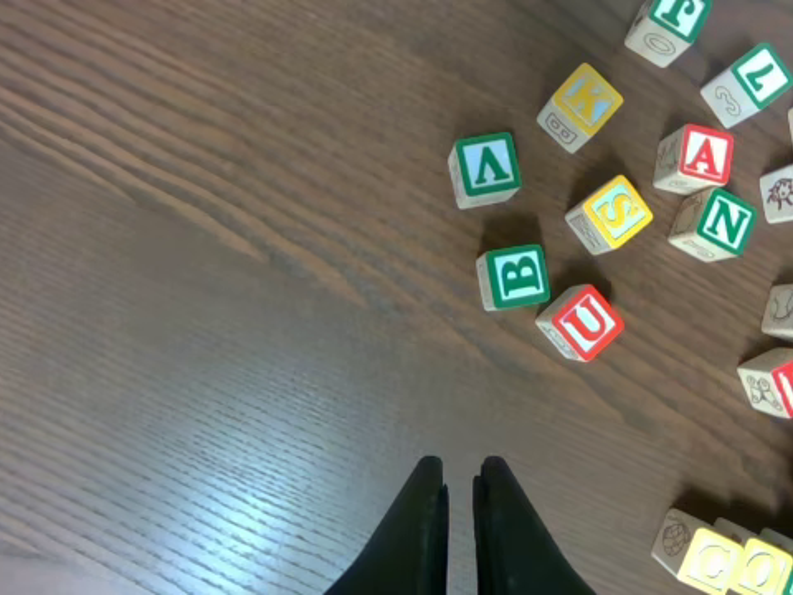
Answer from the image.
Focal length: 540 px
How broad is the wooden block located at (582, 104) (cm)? 3.9
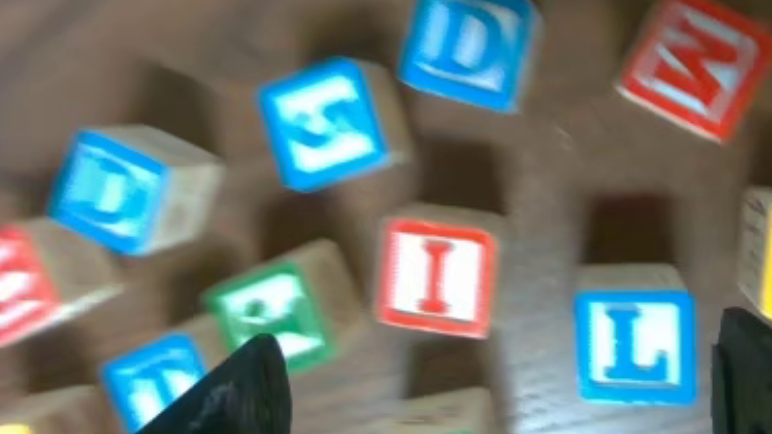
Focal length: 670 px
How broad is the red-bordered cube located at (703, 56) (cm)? 3.1
